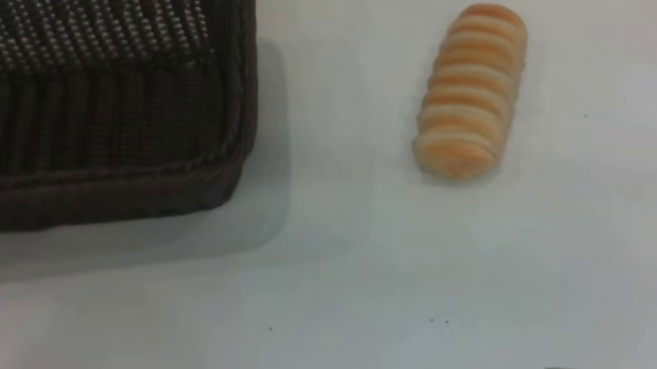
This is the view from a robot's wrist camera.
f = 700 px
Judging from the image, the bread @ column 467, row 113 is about one hundred thirty-two millimetres long.
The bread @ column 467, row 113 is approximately sixty-one millimetres in width.
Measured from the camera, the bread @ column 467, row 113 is four hundred seventy-one millimetres away.
